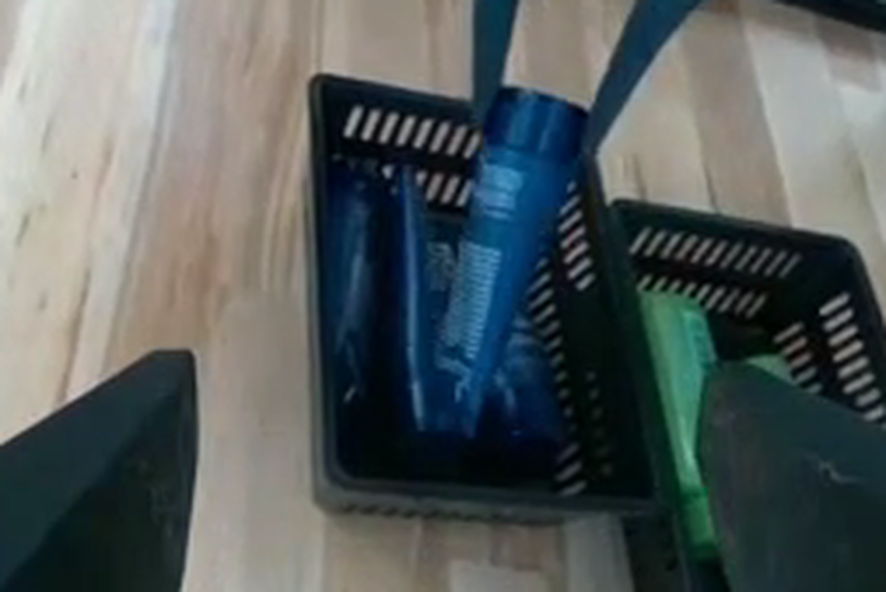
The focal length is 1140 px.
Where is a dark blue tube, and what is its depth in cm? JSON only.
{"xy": [534, 127], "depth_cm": 33.8}
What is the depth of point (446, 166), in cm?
43.9
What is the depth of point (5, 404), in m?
0.358
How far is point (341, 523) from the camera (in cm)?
37.2
